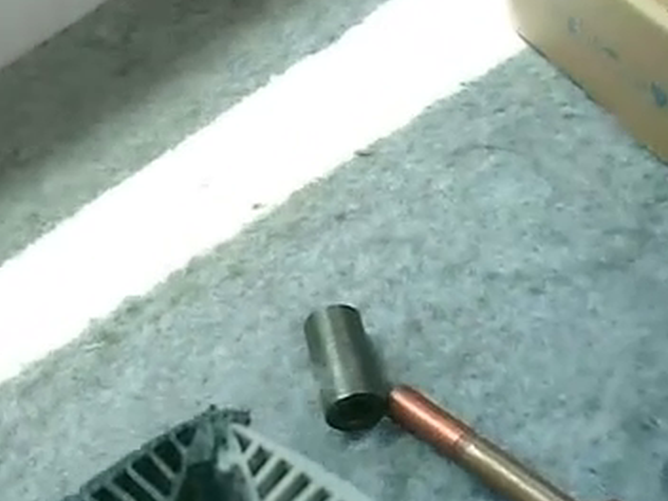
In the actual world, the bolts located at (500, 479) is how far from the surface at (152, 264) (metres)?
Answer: 0.154 metres
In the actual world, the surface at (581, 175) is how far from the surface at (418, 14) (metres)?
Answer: 0.118 metres
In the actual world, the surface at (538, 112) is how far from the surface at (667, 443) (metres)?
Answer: 0.129 metres
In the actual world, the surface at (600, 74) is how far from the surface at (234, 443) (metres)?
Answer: 0.211 metres
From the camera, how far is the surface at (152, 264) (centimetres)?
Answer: 31.1 centimetres
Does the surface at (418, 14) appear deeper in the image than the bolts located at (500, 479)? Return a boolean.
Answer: true
